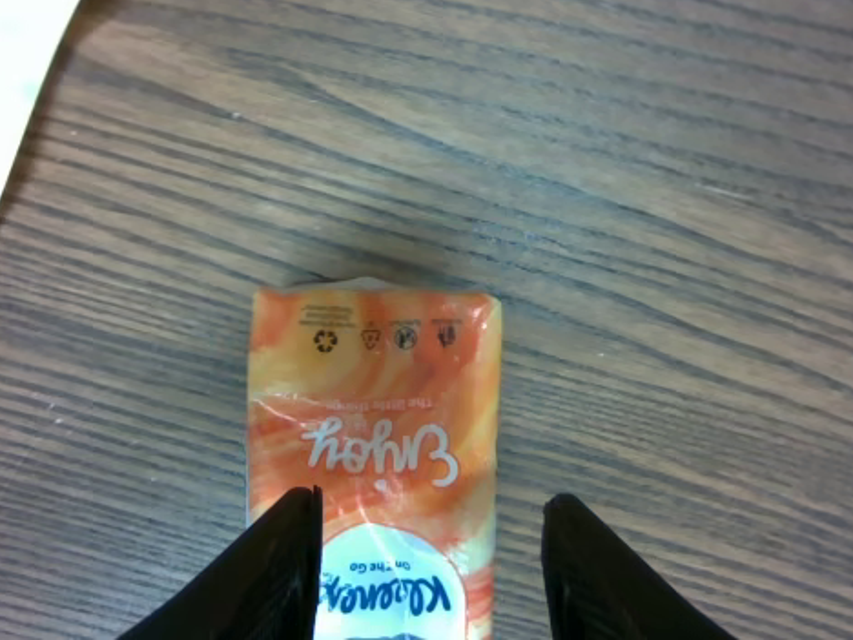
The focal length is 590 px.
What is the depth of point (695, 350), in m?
0.150
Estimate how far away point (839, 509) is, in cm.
15.4
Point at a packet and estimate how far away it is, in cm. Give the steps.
Pixel: (372, 356)
Opposite edges: (248, 460), (494, 460)
Span in pixels = 494 - 248 = 246 px
Actual span ≈ 4.8 cm
Distance from the camera = focal length · actual span / span in pixels = 590 · 4.8 / 246 = 11.5 cm
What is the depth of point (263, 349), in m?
0.115
